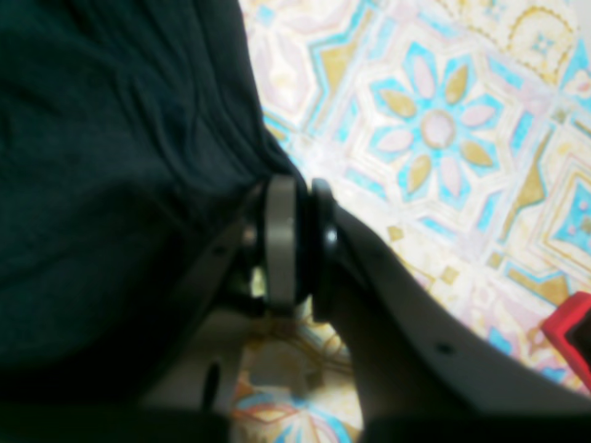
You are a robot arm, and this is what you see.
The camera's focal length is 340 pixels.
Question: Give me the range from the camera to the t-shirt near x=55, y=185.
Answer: 0.125 meters

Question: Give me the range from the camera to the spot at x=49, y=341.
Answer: 0.131 meters

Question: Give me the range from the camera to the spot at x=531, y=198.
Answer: 0.157 meters

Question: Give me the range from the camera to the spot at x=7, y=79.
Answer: 0.120 meters

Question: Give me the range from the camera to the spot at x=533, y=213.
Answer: 0.157 meters

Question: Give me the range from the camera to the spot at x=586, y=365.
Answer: 0.156 meters

